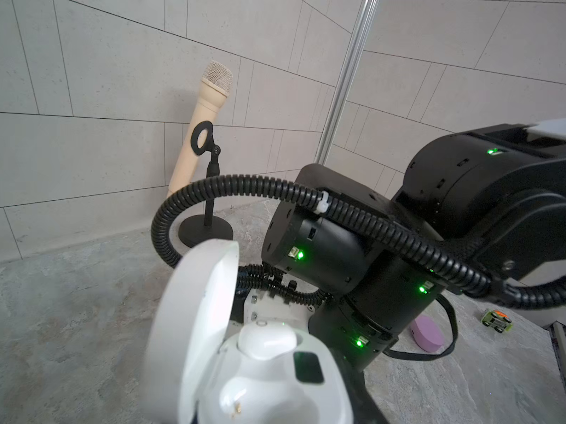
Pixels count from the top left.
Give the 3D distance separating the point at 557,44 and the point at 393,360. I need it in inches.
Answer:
26.4 inches
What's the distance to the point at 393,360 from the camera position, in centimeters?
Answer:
36.7 centimeters
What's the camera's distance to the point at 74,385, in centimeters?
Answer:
23.6 centimeters
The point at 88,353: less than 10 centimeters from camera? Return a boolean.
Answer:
false
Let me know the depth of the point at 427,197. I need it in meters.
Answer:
0.145 meters
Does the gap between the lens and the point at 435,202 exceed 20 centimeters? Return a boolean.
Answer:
false
